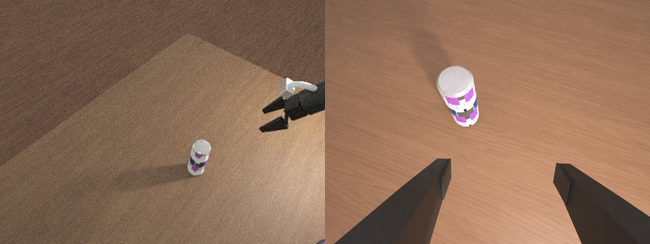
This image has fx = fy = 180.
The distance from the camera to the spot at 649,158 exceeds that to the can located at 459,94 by 9 centimetres.
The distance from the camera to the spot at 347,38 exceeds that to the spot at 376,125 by 8 centimetres.
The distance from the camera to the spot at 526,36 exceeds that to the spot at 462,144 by 9 centimetres.
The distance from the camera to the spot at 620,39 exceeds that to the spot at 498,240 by 14 centimetres.
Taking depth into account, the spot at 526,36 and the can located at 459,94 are 30 centimetres apart.
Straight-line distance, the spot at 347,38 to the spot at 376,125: 26 centimetres.
